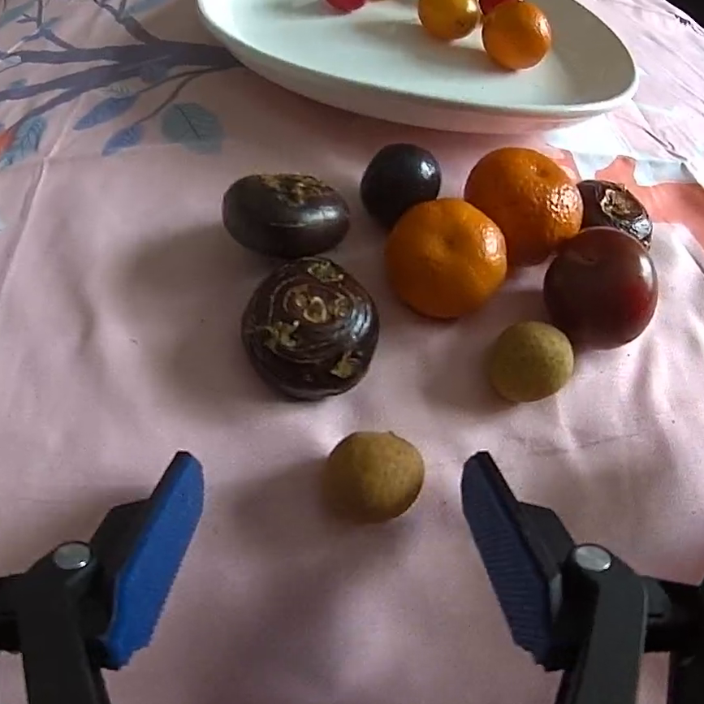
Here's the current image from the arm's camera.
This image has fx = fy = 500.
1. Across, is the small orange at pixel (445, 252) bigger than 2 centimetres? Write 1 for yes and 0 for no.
1
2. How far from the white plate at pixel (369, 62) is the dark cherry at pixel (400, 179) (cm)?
It's about 11.3 centimetres.
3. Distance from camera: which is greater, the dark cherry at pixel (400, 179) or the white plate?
The white plate, I'd say.
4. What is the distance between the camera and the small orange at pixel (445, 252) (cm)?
I'd estimate 14.2 centimetres.
